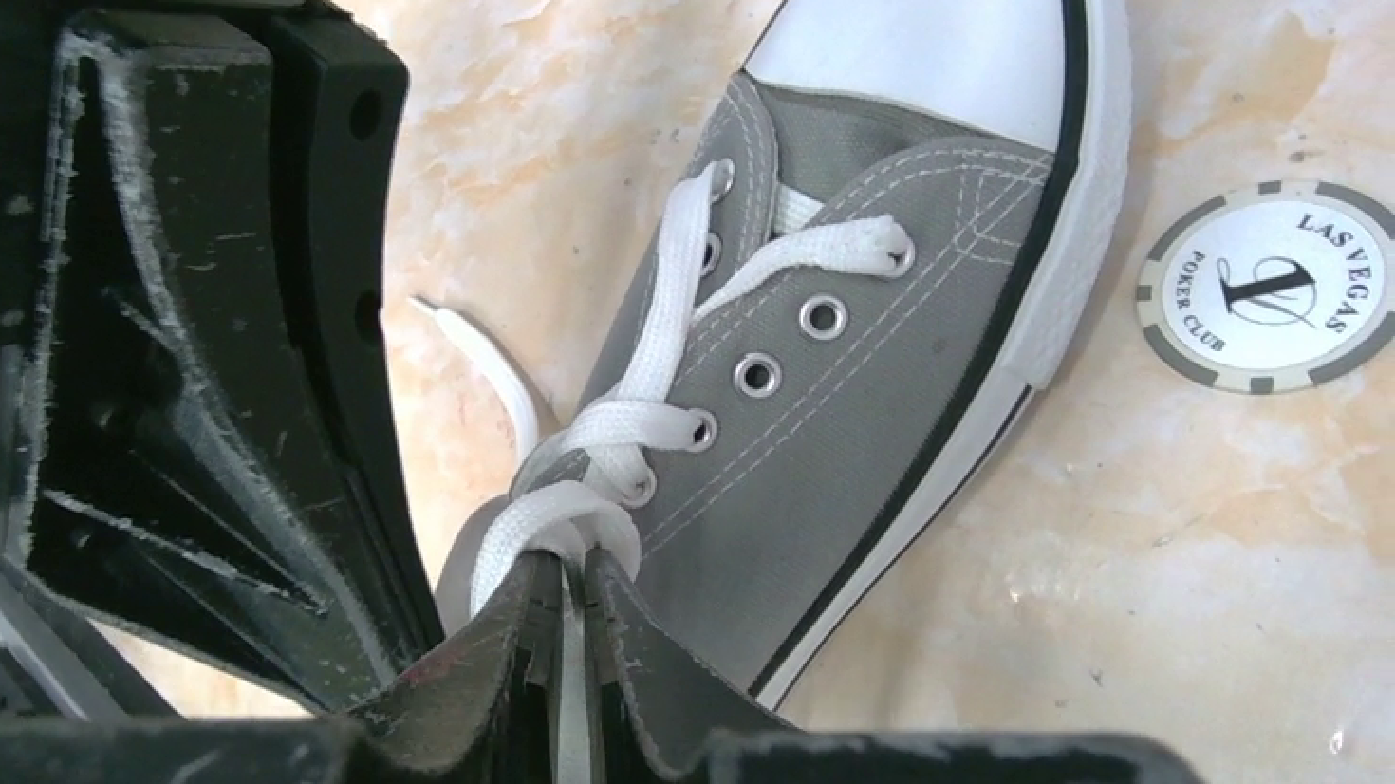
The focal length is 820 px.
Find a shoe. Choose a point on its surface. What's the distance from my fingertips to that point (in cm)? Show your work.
Where the fingertips would meet: at (568, 569), depth ≈ 14.9 cm
Shoe: at (843, 325), depth ≈ 15.7 cm
Ahead = object depth − fingertip depth = 15.7 − 14.9 = 0.8 cm
Right of the fingertips ≈ 5.3 cm
Down from the fingertips ≈ -4.5 cm
Straight-line distance = √(ahead² + right² + down²) = √(0.8² + 5.3² + (-4.5)²) = 7.0 cm
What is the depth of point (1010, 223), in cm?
15.1
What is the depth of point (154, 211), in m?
0.10
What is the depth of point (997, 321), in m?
0.15
